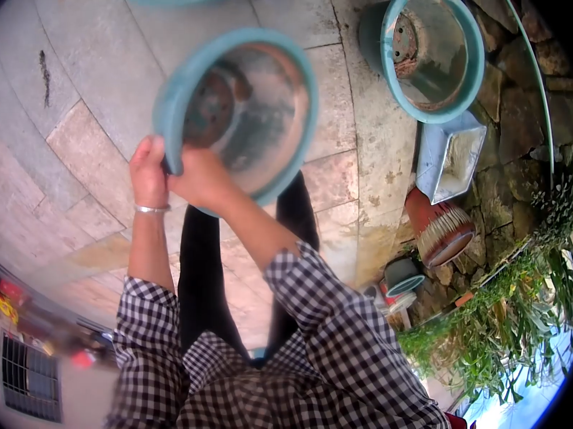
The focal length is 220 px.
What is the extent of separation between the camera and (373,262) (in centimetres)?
159.7

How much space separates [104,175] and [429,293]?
7.563 ft

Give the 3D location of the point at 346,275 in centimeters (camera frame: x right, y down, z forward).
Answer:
(48.8, 49.2, 169.7)

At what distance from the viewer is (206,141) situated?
0.58 metres

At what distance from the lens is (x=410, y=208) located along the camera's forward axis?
104.0cm

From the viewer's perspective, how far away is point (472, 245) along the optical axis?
32.97 inches

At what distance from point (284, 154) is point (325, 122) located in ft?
0.81

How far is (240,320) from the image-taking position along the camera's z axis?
200.7 cm

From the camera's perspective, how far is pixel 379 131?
2.422ft

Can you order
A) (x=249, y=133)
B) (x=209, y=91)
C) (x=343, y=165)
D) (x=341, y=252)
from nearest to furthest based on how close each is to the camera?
(x=209, y=91), (x=249, y=133), (x=343, y=165), (x=341, y=252)

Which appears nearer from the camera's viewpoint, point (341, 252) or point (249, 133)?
point (249, 133)

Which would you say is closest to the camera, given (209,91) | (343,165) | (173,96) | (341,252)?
(173,96)

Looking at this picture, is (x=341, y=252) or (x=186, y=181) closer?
(x=186, y=181)

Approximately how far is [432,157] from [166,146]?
34.33 inches

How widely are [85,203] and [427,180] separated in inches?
58.92

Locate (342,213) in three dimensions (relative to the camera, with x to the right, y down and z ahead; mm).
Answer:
(279, -3, 1071)

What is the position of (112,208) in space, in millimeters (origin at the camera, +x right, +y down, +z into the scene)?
(-766, -27, 753)

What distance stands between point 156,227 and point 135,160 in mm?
104

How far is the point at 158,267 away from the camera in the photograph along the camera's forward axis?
0.27 m

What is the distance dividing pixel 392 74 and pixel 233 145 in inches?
18.37

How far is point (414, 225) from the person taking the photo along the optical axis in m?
0.97

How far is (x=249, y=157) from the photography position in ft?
1.97
